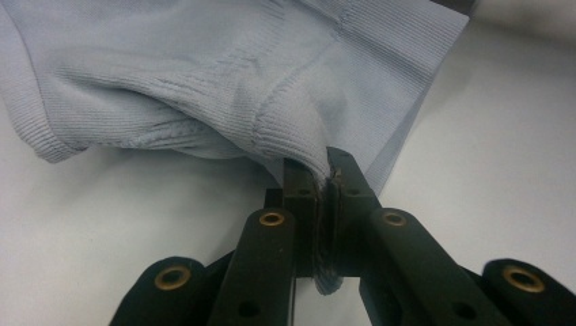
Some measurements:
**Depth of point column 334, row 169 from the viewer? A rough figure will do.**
roughly 10 centimetres

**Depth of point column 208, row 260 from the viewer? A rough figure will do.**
roughly 13 centimetres

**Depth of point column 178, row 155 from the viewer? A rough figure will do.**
roughly 16 centimetres

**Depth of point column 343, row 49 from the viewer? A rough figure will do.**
roughly 16 centimetres

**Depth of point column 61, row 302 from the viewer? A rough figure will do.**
roughly 13 centimetres

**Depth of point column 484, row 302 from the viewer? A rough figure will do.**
roughly 5 centimetres

